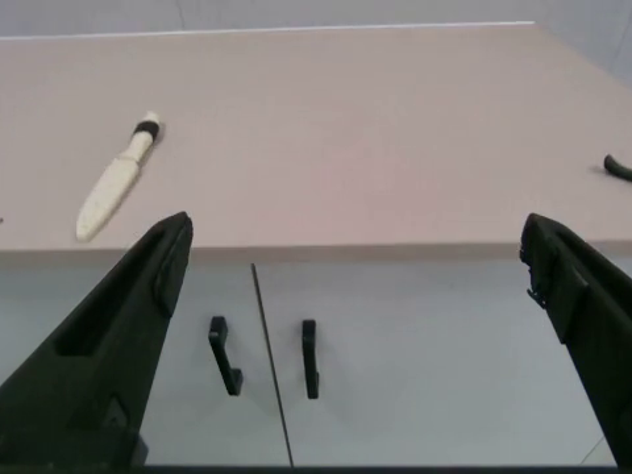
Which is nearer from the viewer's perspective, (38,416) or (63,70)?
(38,416)

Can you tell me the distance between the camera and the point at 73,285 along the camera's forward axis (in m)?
0.348

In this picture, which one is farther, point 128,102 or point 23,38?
point 23,38

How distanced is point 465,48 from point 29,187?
1.925 ft

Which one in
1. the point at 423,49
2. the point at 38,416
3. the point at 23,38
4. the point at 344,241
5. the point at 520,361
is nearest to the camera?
the point at 38,416

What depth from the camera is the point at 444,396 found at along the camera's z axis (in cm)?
45.4

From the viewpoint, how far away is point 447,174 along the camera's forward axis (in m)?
0.372

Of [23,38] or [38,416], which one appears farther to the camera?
[23,38]

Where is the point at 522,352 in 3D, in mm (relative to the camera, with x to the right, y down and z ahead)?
(195, 110, 400)

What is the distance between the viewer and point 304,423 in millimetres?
497

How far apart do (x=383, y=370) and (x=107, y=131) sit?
1.243 ft

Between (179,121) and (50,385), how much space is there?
0.435 metres

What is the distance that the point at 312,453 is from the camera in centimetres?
55.0

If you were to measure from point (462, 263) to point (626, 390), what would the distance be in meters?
0.256

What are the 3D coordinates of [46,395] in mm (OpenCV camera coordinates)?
(-43, 25, 69)

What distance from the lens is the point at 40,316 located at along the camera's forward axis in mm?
382

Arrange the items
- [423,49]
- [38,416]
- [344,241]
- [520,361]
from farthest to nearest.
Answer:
1. [423,49]
2. [520,361]
3. [344,241]
4. [38,416]

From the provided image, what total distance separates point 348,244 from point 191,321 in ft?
0.547

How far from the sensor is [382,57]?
60.5 centimetres

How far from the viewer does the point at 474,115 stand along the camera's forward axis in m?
0.461

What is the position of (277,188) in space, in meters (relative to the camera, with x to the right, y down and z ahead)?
(-0.033, -0.040, 0.362)

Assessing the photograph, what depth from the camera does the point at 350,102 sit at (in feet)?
1.615

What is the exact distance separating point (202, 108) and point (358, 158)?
0.208 m
